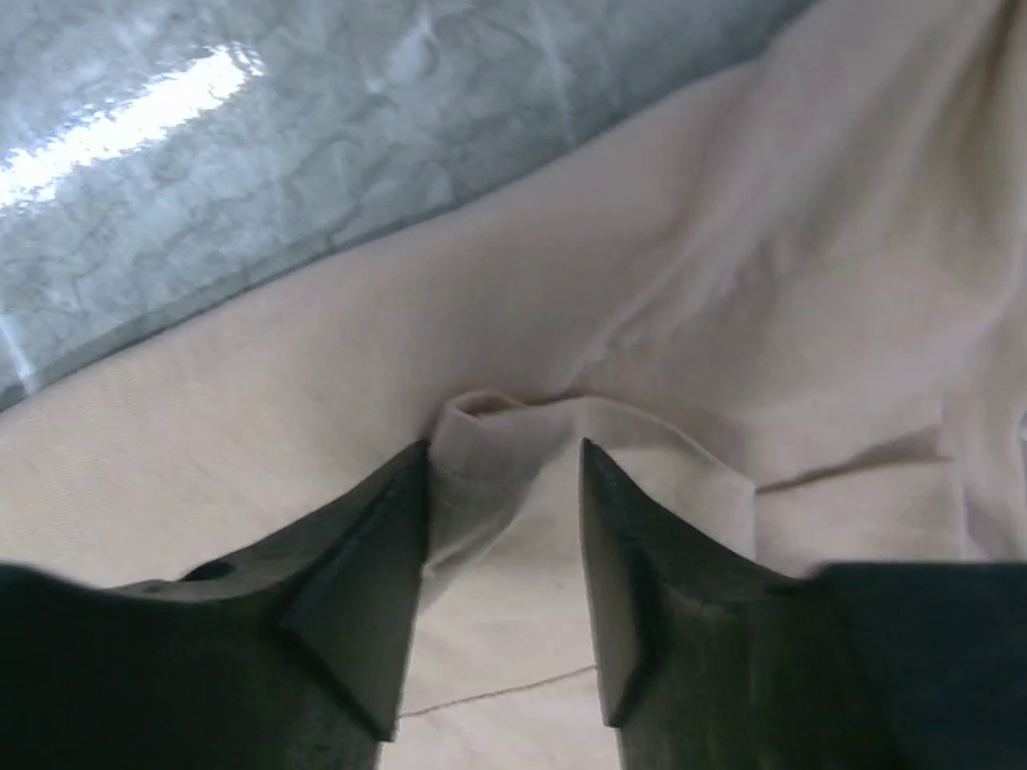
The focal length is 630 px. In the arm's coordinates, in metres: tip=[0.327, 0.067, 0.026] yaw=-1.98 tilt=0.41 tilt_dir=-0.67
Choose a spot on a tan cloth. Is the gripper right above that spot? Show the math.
Tan cloth: pixel (758, 292)
Where the gripper would land: (503, 459)
Gap right in the picture ≈ 0.059 m
Gap up in the picture ≈ 0.038 m
Picture right, in the arm's axes = (cos(yaw), sin(yaw)) = (cos(-1.98), sin(-1.98)) = (-0.398, -0.917)
Picture up, in the arm's axes = (-sin(yaw), cos(yaw)) = (0.917, -0.398)
Move = gap right × picture right + gap up × picture up = 0.059 × (-0.398, -0.917) + 0.038 × (0.917, -0.398) = (0.011, -0.069) m
Goal = tip + move = (0.327, 0.067) + (0.011, -0.069) = (0.338, -0.002) m
Distance to move = √(0.011² + (-0.069)²) = 0.070 m
Lined up (within 0.02 m)? 0.070 ≥ 0.02, so no
